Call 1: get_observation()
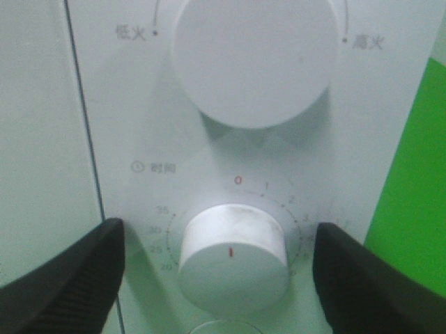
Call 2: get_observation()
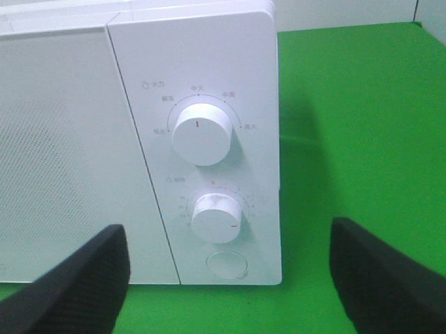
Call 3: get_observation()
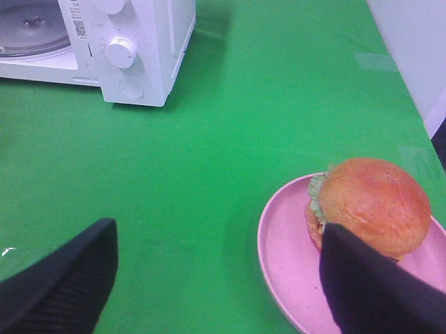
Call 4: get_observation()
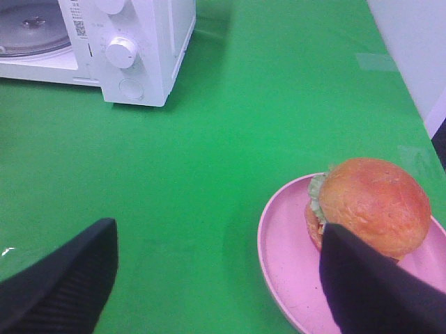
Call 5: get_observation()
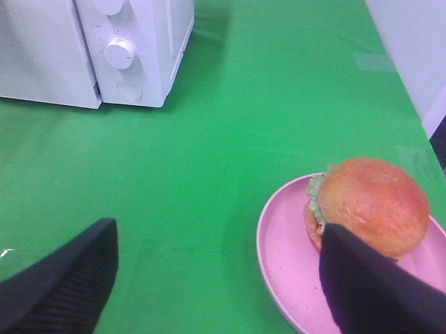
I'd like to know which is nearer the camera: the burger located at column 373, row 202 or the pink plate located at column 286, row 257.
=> The burger.
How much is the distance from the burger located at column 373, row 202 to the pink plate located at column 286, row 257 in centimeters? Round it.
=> 11 centimetres.
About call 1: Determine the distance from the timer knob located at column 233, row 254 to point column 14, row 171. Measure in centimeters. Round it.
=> 7 centimetres.
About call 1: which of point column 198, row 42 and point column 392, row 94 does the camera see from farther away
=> Point column 392, row 94.
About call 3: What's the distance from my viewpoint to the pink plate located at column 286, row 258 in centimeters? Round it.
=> 37 centimetres.
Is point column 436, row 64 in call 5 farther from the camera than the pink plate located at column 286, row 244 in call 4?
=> Yes.
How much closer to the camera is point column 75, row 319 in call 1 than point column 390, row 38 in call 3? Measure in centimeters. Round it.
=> 61 centimetres.
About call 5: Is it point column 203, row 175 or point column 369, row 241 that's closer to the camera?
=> Point column 369, row 241.
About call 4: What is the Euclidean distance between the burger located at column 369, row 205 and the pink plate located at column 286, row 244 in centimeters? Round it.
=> 11 centimetres.
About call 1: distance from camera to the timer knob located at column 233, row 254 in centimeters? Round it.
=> 11 centimetres.
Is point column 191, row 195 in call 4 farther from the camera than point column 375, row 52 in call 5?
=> No.
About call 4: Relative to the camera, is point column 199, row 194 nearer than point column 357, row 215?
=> No.
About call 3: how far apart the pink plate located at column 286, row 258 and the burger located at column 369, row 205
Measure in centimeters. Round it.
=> 11 centimetres.
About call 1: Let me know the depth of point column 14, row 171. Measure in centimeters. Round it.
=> 11 centimetres.
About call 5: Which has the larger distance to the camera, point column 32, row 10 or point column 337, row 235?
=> Point column 32, row 10.
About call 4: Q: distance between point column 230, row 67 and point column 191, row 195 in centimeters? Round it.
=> 28 centimetres.
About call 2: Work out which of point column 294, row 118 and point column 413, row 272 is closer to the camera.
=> Point column 413, row 272.
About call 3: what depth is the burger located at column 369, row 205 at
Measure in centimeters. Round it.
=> 30 centimetres.
